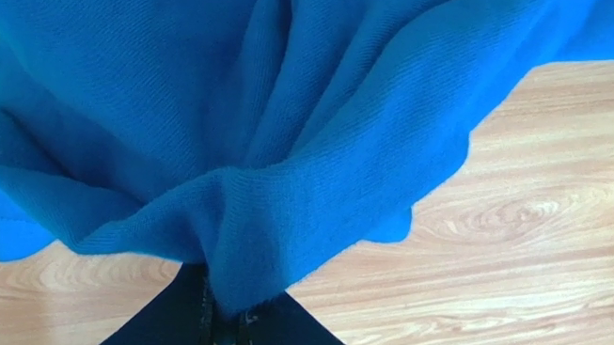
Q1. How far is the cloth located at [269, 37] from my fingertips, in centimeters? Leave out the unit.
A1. 5.4

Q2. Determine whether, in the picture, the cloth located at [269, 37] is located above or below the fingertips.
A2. above

